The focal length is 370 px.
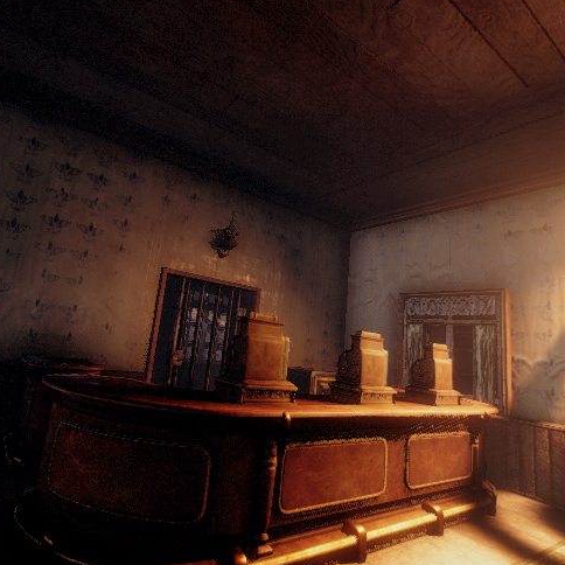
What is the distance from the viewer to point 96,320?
4.37m

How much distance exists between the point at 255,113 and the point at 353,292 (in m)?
4.03

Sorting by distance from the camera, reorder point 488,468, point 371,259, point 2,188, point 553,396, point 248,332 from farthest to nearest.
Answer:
point 371,259 > point 488,468 > point 553,396 > point 2,188 > point 248,332

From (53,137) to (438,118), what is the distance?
4.40 m

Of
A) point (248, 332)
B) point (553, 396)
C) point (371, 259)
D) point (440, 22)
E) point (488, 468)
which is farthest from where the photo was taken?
point (371, 259)

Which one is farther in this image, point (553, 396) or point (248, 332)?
point (553, 396)

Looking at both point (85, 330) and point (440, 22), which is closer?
point (440, 22)

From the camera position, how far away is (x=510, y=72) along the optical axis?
11.3 feet

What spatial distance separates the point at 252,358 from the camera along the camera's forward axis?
8.40 ft

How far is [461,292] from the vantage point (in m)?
5.61

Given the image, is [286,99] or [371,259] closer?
[286,99]

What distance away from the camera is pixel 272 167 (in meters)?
5.47

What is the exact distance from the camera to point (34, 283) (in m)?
3.97

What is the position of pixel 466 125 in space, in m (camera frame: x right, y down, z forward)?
(1.98, -1.72, 4.22)

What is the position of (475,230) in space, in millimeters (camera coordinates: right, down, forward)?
(2780, -767, 5705)

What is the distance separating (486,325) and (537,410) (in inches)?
44.7

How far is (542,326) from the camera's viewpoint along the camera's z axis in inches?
193

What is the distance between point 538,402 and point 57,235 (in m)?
6.03

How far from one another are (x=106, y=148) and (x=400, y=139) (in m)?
3.67

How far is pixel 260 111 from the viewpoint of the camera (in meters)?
4.16

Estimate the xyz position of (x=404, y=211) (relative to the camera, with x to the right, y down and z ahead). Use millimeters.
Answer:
(2066, -1224, 6605)

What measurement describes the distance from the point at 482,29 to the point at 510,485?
4882 mm

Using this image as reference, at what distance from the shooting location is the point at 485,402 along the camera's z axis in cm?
516
